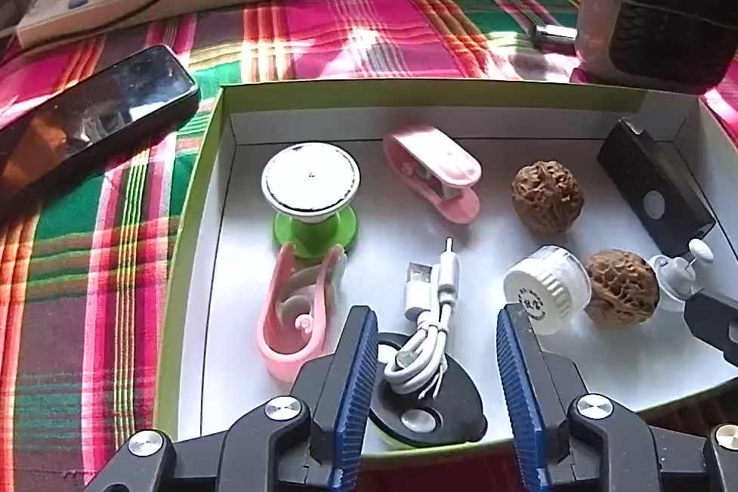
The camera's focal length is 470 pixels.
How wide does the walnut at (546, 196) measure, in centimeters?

2.8cm

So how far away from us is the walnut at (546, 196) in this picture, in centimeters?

17.9cm

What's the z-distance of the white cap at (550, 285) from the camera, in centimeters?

14.5cm

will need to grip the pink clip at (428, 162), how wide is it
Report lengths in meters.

0.026m

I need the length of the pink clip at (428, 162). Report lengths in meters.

0.046m

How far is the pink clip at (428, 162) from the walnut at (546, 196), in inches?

1.9in

